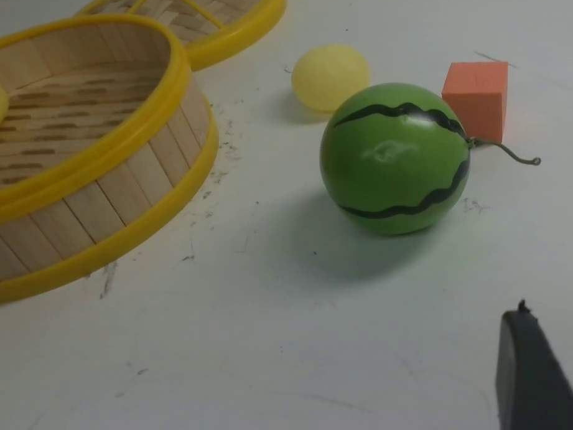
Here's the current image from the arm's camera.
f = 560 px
Vertical direction in the photo, the smooth pale yellow bun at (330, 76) to the steamer basket at (87, 170): down.
The steamer basket at (87, 170) is placed, relative to the green watermelon ball, to the left in this shot.
If the steamer basket at (87, 170) were picked up and set down at the smooth pale yellow bun, it would have traveled across the image to the right.
